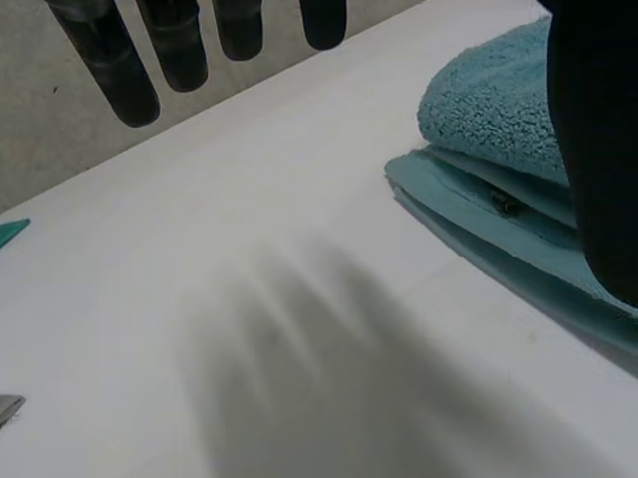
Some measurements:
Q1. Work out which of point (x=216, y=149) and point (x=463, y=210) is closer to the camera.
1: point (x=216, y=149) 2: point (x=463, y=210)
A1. 2

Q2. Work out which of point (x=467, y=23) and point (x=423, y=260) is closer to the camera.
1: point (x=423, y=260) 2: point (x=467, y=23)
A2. 1

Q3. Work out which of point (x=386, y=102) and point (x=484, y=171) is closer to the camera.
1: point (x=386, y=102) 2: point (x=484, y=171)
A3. 2

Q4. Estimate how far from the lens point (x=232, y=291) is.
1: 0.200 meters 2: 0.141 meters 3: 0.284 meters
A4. 3

